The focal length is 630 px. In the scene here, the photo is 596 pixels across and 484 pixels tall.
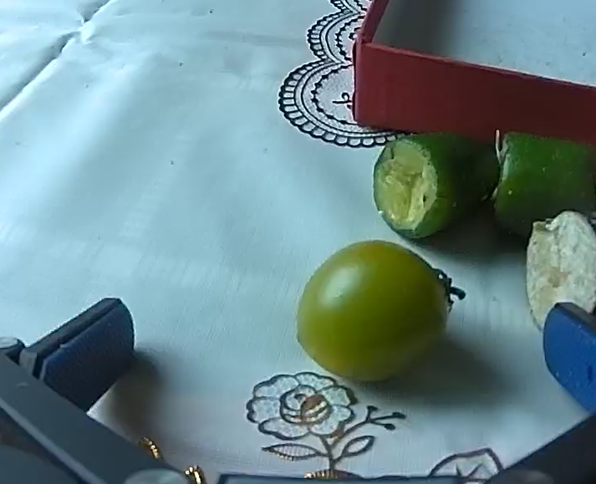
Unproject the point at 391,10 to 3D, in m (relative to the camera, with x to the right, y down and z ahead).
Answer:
(0.042, -0.105, 0.269)

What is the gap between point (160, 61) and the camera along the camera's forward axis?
268 mm

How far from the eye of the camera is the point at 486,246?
0.184 meters

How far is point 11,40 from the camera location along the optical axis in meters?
0.290

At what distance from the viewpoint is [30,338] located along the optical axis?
160 millimetres

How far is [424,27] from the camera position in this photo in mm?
288

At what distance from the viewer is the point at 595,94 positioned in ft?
0.611

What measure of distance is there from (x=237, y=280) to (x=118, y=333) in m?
0.046

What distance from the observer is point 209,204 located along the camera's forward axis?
7.90 inches

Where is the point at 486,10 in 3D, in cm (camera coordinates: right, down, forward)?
(10.0, -12.1, 30.3)

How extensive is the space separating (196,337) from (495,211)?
0.331ft

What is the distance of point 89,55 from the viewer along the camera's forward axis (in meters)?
0.275

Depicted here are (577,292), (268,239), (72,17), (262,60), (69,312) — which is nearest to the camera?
(577,292)

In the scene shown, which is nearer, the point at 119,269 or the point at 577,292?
the point at 577,292

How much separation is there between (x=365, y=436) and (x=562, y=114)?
0.128 m

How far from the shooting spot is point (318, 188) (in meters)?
0.206

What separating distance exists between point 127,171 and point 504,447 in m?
0.151

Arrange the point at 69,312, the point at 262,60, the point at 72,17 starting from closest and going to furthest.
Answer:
the point at 69,312
the point at 262,60
the point at 72,17

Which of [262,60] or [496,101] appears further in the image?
[262,60]

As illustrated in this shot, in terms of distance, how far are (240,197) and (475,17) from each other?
0.574 ft

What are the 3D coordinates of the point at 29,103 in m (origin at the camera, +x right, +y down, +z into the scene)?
(-0.116, -0.056, 0.246)

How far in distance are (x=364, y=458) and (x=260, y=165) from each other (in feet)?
0.374

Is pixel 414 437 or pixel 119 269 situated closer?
pixel 414 437
